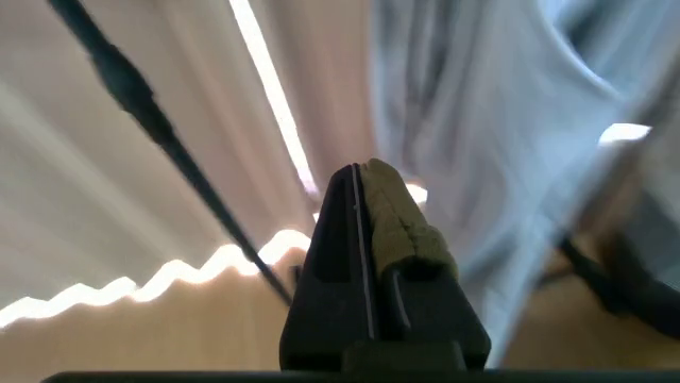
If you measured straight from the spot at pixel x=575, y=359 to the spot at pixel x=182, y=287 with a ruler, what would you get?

Looks like 41.8 in.

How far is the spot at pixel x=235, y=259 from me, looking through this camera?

The camera is 42.8 in from the spot at pixel x=235, y=259.

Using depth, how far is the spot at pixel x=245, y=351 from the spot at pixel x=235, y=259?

Roughly 11.1 in.

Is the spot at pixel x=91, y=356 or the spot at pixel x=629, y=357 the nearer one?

The spot at pixel x=629, y=357 is closer to the camera.

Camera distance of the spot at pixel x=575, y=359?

I'd estimate 30.3 in.

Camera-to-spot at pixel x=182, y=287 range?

It's 41.8 in away.

